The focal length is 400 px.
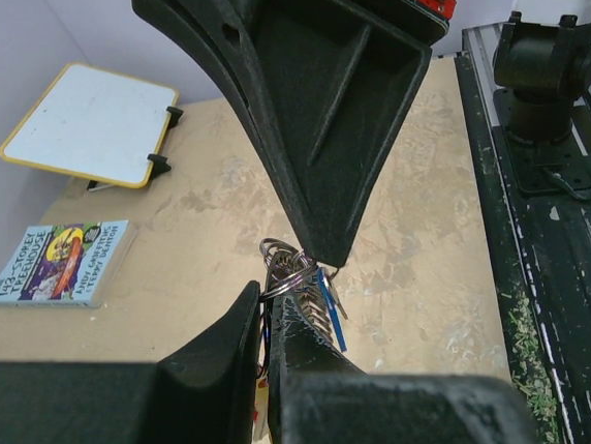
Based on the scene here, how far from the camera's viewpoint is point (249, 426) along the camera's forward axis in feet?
0.295

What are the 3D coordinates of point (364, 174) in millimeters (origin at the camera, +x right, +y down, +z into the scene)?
(24, -16, 140)

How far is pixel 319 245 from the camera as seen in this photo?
0.444 feet

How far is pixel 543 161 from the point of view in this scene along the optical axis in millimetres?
454

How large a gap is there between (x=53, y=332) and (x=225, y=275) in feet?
0.791

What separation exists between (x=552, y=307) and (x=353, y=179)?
0.318m

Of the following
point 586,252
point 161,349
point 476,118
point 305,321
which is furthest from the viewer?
point 476,118

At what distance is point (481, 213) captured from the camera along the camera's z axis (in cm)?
45.1

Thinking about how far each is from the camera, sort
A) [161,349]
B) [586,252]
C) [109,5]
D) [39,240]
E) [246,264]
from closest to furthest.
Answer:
[586,252]
[161,349]
[246,264]
[39,240]
[109,5]

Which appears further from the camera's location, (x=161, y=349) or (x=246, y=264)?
(x=246, y=264)

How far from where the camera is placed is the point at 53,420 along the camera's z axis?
3.0 cm

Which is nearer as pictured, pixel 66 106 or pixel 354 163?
pixel 354 163

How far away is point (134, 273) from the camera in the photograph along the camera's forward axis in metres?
0.538

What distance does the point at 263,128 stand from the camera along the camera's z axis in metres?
0.131

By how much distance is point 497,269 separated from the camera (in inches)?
15.90

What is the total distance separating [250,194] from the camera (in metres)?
0.579

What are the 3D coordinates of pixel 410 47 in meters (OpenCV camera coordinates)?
(0.038, -0.057, 0.132)

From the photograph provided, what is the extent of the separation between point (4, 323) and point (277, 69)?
0.606m

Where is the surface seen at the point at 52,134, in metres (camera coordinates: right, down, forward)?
(-0.387, -0.140, 0.631)

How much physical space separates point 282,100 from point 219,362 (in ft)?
0.284

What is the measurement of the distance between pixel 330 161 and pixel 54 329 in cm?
52.2

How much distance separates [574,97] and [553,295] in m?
0.205

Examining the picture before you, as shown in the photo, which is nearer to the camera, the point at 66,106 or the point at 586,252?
the point at 586,252
